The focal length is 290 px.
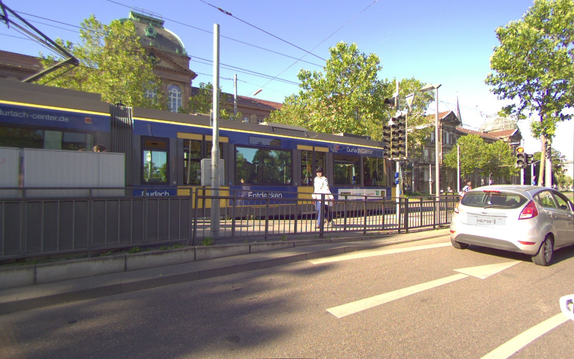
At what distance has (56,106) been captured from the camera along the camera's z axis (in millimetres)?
6868

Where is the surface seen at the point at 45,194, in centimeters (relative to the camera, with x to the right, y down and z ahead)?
(-326, 16, 394)

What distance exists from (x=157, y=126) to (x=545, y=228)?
9.05 m

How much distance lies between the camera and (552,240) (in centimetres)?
564

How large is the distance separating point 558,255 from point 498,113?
1627cm

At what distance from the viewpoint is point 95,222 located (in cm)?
415

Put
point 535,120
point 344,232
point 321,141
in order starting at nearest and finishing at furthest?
point 344,232
point 321,141
point 535,120

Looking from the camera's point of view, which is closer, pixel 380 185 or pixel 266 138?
pixel 266 138

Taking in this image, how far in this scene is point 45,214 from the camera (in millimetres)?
3855

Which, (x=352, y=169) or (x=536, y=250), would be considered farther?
(x=352, y=169)

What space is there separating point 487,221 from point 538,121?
1557 centimetres

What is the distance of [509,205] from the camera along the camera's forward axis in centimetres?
556

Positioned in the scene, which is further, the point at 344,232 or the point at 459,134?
the point at 459,134

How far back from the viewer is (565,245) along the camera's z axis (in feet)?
22.8

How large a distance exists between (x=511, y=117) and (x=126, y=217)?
73.6ft

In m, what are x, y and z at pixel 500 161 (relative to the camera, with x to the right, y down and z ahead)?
(50.07, -4.70, 69.66)

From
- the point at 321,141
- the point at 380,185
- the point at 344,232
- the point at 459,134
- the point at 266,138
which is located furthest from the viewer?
the point at 459,134

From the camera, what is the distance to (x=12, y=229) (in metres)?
3.66

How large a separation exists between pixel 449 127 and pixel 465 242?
253 ft

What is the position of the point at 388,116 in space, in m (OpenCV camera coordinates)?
(4.12, -2.58, 12.20)

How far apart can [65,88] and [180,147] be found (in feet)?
13.1

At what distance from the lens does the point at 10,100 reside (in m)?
6.41

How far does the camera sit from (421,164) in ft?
222
